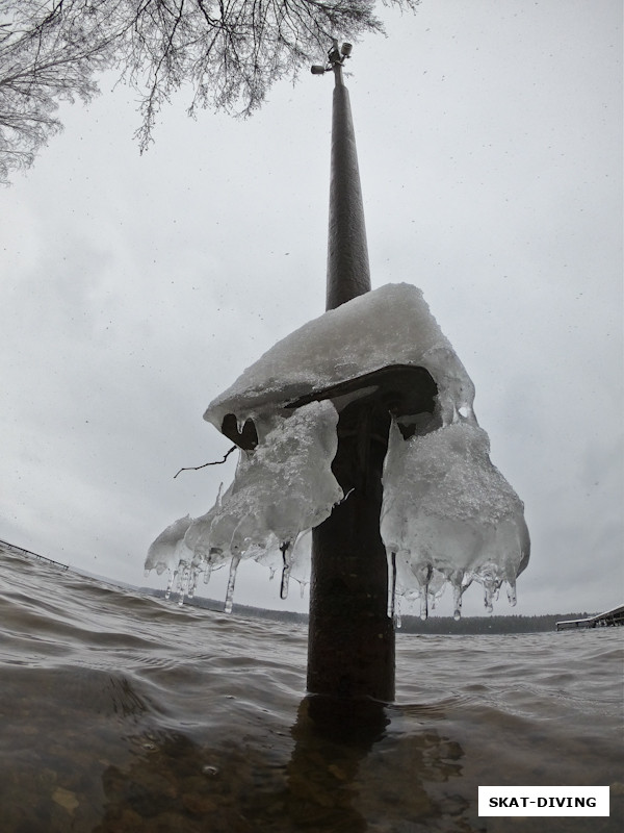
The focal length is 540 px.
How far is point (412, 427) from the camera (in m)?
1.015
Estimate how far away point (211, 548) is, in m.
0.949
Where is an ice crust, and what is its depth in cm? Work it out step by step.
Position in the image: (305, 489)
Edges: (158, 536), (492, 464)
Size in pixels = √((492 - 158)² + (536 - 464)²) = 342 px
True size ≈ 61.2 cm
Depth = focal length × true size / size in pixels = 540 × 61.2 / 342 = 96.6 cm
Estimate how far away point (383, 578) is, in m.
0.975
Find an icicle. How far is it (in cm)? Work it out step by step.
Position in the image: (285, 568)
Edges: (284, 598), (287, 540)
Size in pixels = √((287 - 284)² + (598 - 540)²) = 58 px
True size ≈ 10.6 cm
Depth = focal length × true size / size in pixels = 540 × 10.6 / 58 = 98.7 cm
